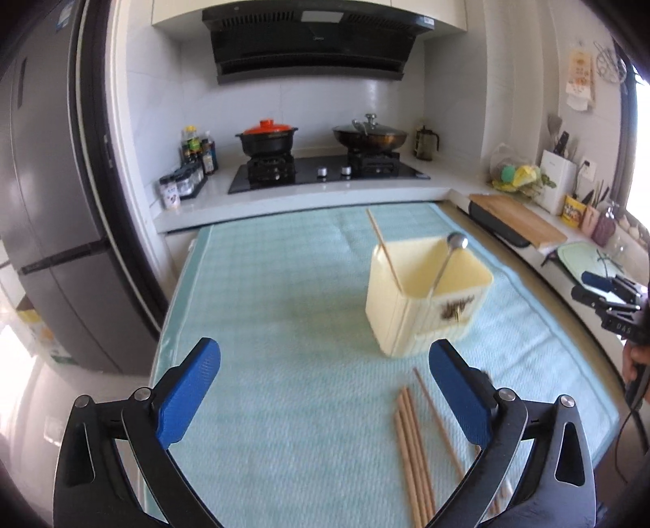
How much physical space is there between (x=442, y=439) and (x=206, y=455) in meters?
0.300

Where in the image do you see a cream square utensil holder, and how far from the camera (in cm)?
[423, 309], 28.1 cm

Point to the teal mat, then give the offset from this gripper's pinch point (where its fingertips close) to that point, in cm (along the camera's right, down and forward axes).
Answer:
(285,325), offset (-6.3, 6.0, 27.7)

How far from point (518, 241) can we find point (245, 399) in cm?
71.7

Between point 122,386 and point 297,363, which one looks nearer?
point 297,363

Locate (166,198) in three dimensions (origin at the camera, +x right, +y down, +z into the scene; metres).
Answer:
(-0.507, -0.229, 0.676)

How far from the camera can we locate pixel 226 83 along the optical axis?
2.703 ft

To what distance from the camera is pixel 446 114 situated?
95.4cm

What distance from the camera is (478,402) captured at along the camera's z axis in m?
0.063

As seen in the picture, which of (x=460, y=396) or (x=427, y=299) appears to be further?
(x=427, y=299)

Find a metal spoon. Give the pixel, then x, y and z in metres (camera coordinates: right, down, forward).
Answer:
[457, 241], at (0.220, -0.045, 0.369)

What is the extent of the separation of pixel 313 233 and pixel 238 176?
0.488 meters

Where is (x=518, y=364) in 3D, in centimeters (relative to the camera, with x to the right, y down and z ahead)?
(33.1, 16.2, 30.6)

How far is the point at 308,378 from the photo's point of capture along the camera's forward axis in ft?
1.082

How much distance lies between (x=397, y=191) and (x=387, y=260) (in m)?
0.499

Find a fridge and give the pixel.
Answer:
(45,212)

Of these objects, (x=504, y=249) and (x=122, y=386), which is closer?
(x=504, y=249)

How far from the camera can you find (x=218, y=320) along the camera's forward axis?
41.4 centimetres

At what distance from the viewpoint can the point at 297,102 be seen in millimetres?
1019

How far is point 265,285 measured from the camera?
49.0cm

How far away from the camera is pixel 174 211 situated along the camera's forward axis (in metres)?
0.687
